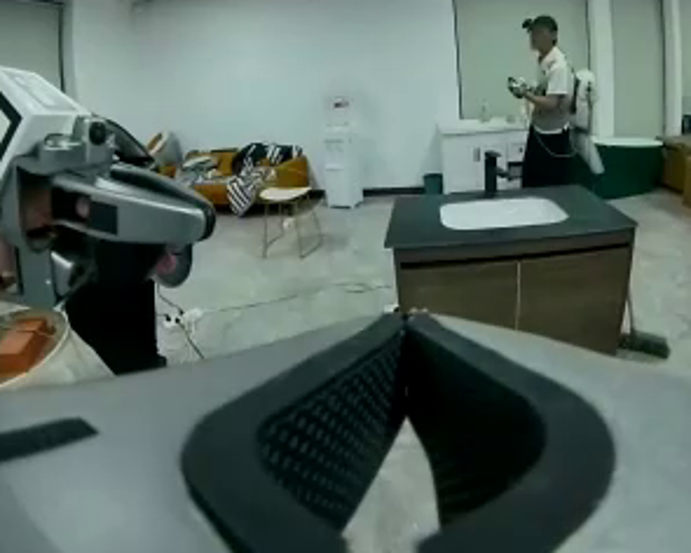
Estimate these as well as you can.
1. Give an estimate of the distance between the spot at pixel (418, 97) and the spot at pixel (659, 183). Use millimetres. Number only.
2924
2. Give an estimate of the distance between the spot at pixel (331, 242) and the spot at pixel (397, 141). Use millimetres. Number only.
1498
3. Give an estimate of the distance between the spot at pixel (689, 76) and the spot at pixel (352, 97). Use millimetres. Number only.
4192
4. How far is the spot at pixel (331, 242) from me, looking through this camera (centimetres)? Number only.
305.5
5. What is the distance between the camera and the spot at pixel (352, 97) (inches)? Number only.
139.8
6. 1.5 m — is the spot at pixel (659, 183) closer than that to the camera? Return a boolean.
false
